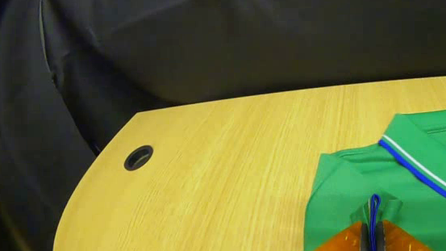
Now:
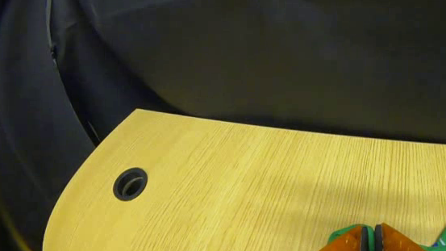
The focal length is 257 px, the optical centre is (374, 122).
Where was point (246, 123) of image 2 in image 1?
[231, 98]
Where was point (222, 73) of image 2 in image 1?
[207, 58]
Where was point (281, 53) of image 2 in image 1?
[249, 32]
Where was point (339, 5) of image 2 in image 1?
out of view
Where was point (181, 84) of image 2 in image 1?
[175, 77]
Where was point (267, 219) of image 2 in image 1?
[252, 149]
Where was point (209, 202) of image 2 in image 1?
[206, 150]
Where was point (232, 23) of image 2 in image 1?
[211, 18]
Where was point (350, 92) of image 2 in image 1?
[303, 50]
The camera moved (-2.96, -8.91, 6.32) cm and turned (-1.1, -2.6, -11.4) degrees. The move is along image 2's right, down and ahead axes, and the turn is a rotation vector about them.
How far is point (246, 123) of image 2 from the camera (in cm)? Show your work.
Same point in image 1: (231, 98)
Lens distortion: too large to triangulate
Estimated depth: about 29.0 cm
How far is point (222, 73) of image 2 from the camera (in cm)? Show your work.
Same point in image 1: (207, 58)
Lens distortion: too large to triangulate
Estimated depth: about 24.3 cm
